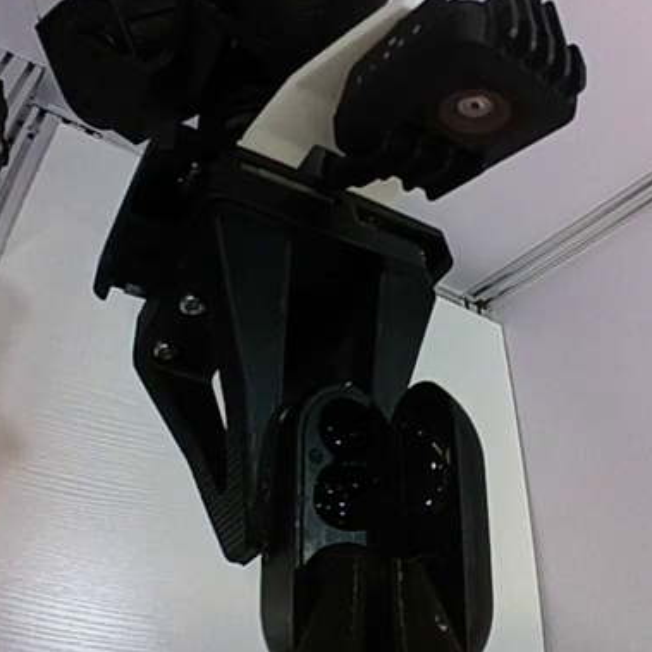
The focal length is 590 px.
Distance from the claw tips to the case near [334, 472] is estimated at 2.6 cm.
